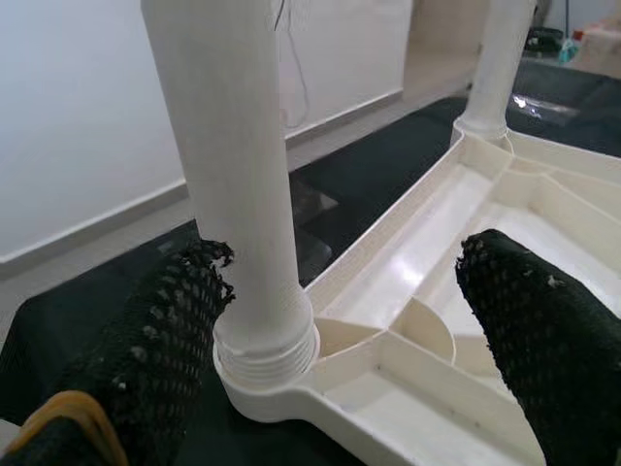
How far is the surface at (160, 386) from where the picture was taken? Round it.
6cm

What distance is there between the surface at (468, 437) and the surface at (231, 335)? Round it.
12cm

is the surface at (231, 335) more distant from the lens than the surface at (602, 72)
No

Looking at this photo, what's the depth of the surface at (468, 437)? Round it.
18cm

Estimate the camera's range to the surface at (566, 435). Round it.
7cm

